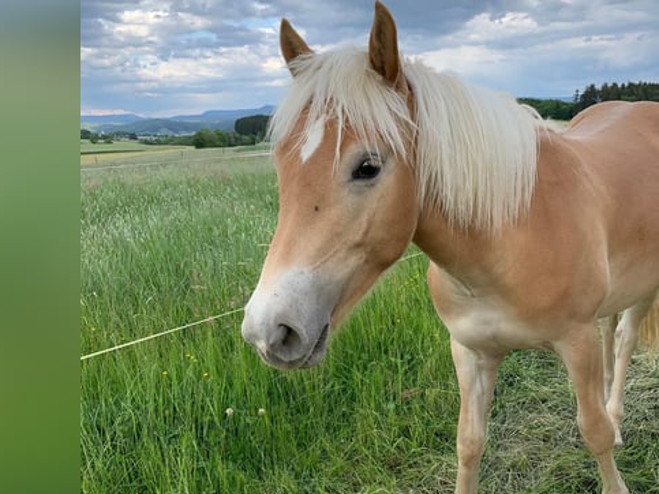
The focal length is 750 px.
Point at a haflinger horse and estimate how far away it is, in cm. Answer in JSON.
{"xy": [472, 228], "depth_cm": 183.5}
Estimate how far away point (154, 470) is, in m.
2.218
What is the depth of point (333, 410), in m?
2.636
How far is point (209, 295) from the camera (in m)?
2.429
